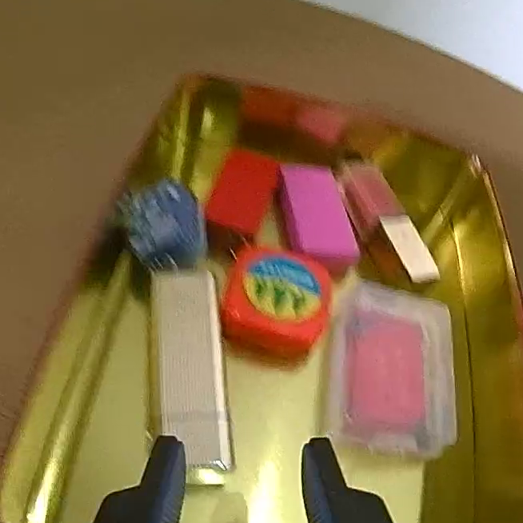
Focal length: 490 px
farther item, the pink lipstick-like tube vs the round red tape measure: the pink lipstick-like tube
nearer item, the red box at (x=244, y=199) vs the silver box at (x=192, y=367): the silver box
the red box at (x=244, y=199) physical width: 0.03 meters
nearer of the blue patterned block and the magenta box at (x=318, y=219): the blue patterned block
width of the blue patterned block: 0.03 meters
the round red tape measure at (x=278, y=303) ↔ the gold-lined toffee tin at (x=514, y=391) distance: 0.11 meters
